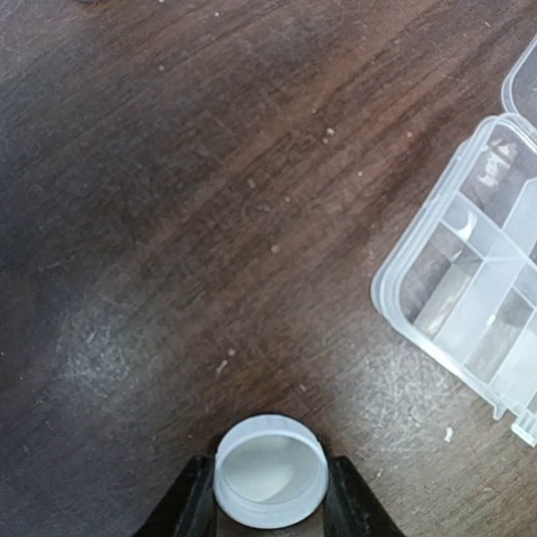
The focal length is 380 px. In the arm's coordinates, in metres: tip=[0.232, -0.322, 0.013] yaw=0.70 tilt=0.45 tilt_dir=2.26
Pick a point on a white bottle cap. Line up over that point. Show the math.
White bottle cap: at (272, 464)
Spot straight below the gripper: (270, 474)
Gap right in the picture ~ 0.000 m
Gap up in the picture ~ 0.005 m
Picture right, in the arm's axes = (cos(yaw), sin(yaw)) = (cos(0.70), sin(0.70)) = (0.765, 0.644)
Picture up, in the arm's axes = (-sin(yaw), cos(yaw)) = (-0.644, 0.765)
Move = gap right * picture right + gap up * picture up = 0.000 * (0.765, 0.644) + 0.005 * (-0.644, 0.765) = (-0.003, 0.004) m
Goal = tip + move = (0.232, -0.322) + (-0.003, 0.004) = (0.229, -0.318) m
Length of the move = sqrt((-0.003)**2 + 0.004**2) = 0.005 m
Lined up before moving (within 0.02 m)? 0.005 < 0.02, so yes
